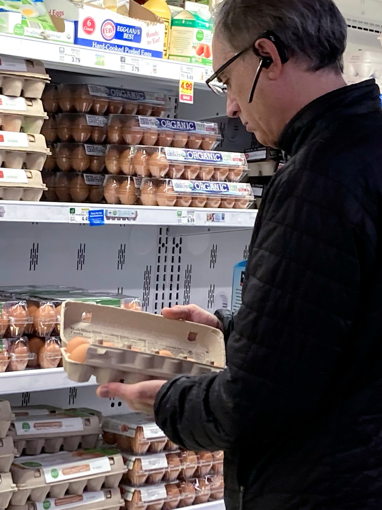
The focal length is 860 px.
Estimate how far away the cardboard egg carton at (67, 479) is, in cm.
250.8
